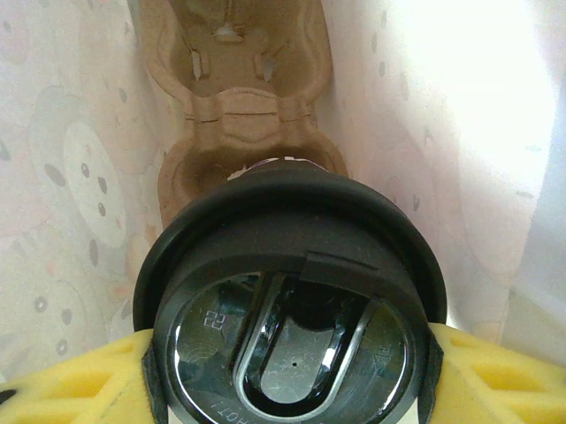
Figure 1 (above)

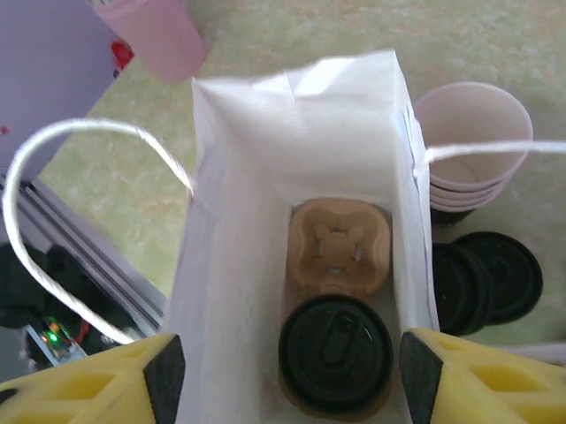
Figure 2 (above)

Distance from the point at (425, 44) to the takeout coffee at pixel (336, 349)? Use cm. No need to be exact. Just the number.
43
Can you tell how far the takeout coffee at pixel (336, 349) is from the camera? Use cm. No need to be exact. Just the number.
26
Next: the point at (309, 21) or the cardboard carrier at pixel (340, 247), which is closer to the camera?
cardboard carrier at pixel (340, 247)
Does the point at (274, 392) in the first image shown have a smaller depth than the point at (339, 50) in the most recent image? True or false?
True.
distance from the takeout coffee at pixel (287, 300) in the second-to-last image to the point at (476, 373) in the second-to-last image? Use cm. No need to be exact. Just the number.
4
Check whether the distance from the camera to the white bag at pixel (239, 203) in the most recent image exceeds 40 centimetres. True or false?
False.
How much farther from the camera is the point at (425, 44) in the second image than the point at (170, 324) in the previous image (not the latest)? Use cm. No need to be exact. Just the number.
40
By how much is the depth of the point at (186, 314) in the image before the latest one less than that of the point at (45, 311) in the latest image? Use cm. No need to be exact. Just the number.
34
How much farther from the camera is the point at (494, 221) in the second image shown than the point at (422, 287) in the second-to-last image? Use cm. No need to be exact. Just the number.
29
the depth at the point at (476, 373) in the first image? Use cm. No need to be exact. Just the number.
7
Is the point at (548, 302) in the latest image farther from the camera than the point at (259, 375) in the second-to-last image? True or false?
True.
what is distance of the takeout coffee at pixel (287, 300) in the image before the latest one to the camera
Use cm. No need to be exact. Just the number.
7
